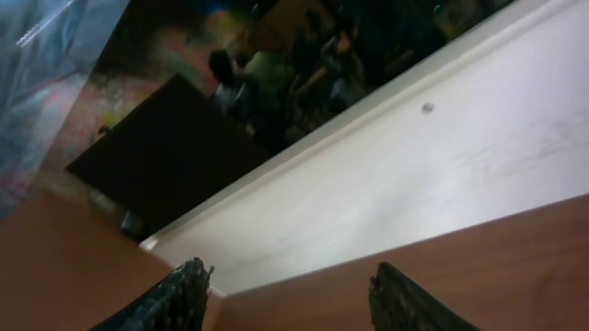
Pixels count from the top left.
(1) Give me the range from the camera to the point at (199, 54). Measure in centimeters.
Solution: 326.5 cm
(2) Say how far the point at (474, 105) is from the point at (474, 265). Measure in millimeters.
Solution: 340 mm
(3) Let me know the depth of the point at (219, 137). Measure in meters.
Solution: 1.191 m
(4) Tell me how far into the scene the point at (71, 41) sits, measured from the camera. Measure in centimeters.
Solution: 256.4 cm
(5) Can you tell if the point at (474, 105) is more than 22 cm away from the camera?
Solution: Yes
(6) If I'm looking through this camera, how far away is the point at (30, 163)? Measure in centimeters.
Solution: 236.1 cm
